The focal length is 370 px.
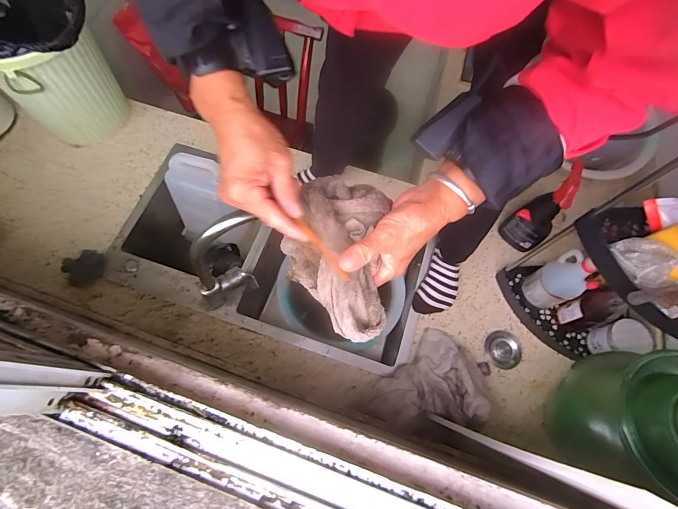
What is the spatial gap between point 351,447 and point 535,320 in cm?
63.0

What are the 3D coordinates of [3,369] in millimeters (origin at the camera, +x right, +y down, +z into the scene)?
(-244, 84, 268)

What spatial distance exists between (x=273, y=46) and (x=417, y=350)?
670 millimetres

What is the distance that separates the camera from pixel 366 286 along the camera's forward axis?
36.2cm

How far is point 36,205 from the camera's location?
3.135 ft

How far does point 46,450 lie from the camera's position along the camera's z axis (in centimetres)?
38.7

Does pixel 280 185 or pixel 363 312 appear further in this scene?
pixel 363 312

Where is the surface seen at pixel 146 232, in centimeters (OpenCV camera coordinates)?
(-51.5, -5.9, 98.5)

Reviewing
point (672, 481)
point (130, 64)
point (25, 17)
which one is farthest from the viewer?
point (130, 64)

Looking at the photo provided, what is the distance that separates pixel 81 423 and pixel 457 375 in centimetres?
61.9

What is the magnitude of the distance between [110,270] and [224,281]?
30.8cm

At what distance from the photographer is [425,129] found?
34.8 cm

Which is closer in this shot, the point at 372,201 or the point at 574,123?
the point at 574,123

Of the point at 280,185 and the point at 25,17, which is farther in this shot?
the point at 25,17

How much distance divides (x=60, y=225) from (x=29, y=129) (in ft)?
1.20

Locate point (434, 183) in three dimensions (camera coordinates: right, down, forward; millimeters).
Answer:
(93, -69, 360)

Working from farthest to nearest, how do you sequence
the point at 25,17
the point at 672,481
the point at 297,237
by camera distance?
1. the point at 25,17
2. the point at 672,481
3. the point at 297,237

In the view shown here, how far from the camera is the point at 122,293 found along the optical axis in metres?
0.86

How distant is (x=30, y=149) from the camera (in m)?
1.02

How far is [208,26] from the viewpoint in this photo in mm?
288

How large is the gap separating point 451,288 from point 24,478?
30.32 inches

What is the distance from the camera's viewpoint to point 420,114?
6.426 feet

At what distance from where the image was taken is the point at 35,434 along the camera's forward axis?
39.1 cm
